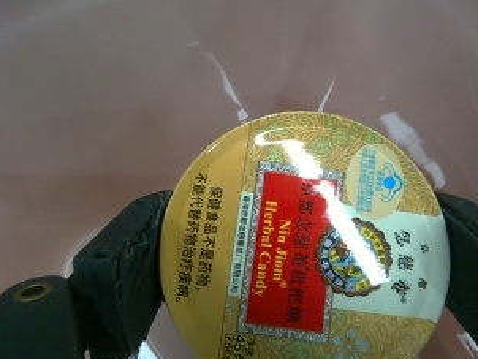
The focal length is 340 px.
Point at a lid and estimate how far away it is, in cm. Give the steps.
Pixel: (304, 247)
Opposite edges: (162, 245), (447, 245)
Size in the image = 447 − 162 = 285 px
Actual size ≈ 6.5 cm
Depth = focal length × actual size ÷ size in the image = 340 × 6.5 ÷ 285 = 7.8 cm
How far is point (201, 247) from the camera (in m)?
0.08
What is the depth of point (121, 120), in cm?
19.4
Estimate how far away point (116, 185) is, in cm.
18.4
